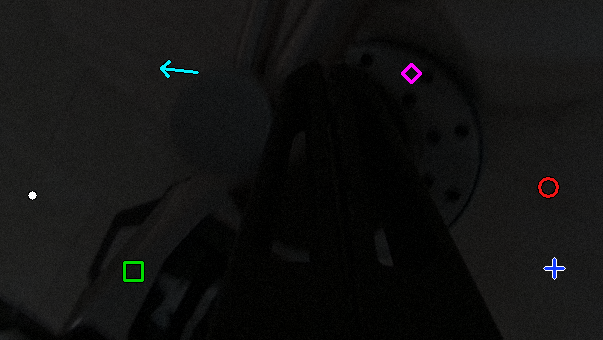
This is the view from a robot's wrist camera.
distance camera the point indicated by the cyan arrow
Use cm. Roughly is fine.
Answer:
around 43 cm
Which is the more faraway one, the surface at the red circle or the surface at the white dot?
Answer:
the surface at the white dot
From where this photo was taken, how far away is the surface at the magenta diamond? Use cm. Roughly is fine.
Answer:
around 32 cm
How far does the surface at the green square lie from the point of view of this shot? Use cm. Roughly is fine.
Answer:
around 103 cm
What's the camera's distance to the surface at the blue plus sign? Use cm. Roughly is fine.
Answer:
around 36 cm
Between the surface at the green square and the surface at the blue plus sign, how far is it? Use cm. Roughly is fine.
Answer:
around 81 cm
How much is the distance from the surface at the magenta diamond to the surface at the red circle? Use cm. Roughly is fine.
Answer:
around 11 cm
